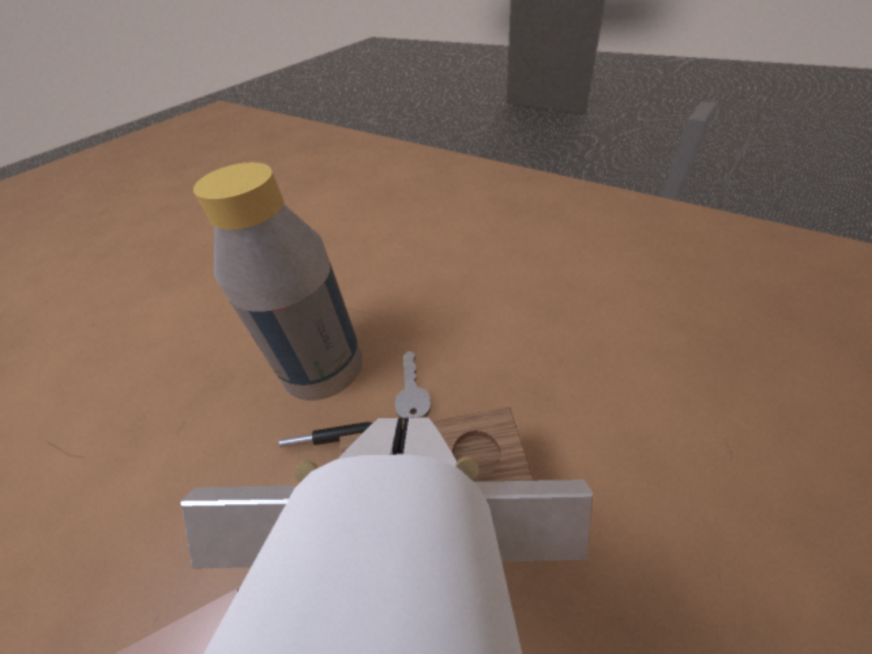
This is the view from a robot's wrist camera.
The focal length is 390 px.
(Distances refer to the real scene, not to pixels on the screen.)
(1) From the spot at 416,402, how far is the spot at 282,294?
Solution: ~89 mm
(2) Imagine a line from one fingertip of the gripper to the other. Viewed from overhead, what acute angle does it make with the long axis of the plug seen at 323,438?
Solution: ~7°
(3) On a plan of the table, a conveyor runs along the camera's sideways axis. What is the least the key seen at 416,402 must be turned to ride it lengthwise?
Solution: ~84°
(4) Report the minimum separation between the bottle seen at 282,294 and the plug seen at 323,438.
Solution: ~22 mm
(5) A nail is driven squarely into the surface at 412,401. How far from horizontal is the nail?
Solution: ~89°
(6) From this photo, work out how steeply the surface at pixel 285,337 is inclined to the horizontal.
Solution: ~90°
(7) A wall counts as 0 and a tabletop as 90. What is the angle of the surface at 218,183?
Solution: ~90°
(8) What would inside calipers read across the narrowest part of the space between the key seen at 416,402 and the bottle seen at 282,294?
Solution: ~25 mm
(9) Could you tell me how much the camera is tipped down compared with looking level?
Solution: ~46°
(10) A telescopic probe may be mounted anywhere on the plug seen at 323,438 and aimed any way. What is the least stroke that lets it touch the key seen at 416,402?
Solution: ~11 mm
